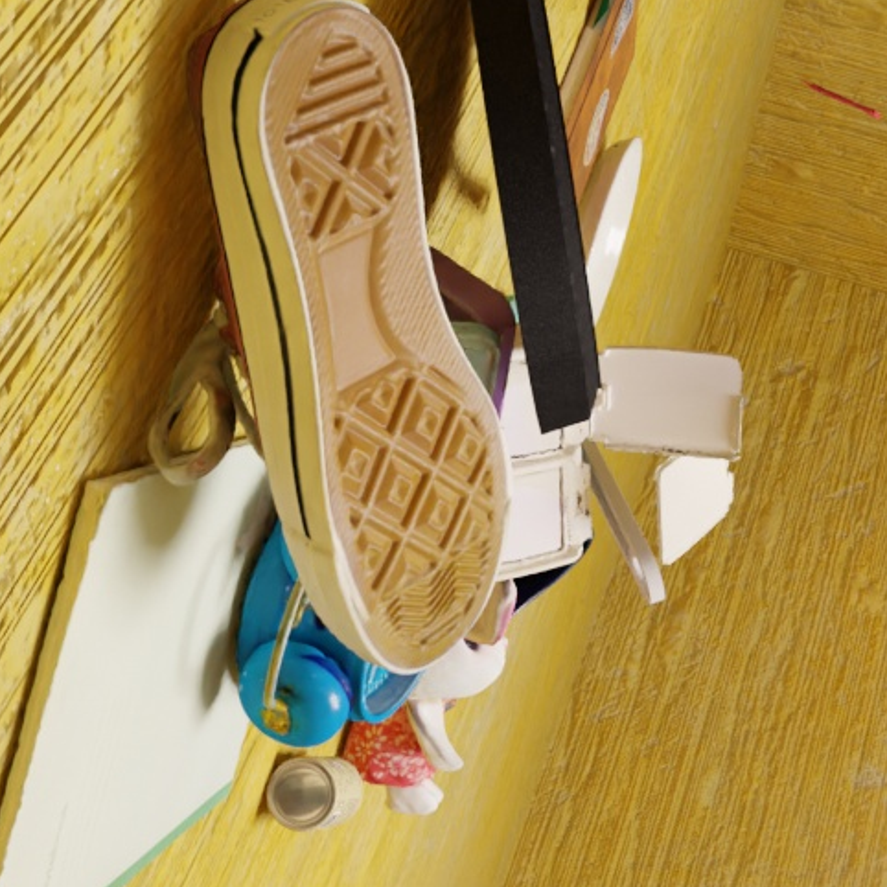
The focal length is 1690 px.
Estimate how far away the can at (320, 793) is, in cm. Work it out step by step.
Endpoints: (264, 793), (363, 793)
Real size ≈ 5.4 cm
Size in the image = 363 - 264 = 99 px
Distance from the camera = focal length × real size / size in the image = 1690 × 5.4 / 99 = 92.2 cm
